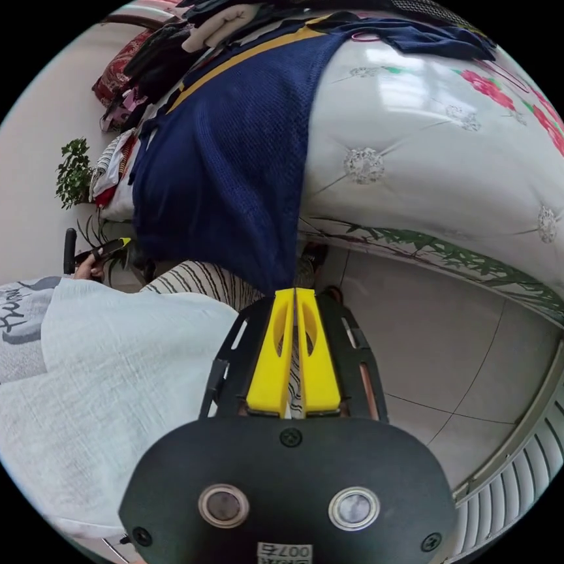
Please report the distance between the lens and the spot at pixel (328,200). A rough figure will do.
19 cm or so.

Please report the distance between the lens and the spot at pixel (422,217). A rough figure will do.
Somewhere near 15 cm.

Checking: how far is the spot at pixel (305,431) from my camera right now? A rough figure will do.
Around 4 cm.

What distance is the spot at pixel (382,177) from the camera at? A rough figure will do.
About 14 cm.

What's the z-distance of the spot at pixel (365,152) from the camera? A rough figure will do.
The camera is 14 cm from the spot at pixel (365,152).

